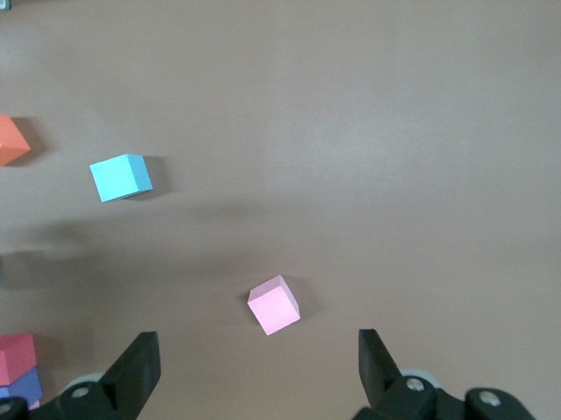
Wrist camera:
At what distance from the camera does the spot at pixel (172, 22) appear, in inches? 21.4 inches
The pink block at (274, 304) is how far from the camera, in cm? 51.8 centimetres
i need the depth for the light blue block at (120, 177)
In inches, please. 20.0 inches
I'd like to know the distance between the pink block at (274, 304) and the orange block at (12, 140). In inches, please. 19.1 inches
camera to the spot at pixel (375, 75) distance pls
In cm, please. 54.4 centimetres
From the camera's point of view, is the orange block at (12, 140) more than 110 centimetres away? no
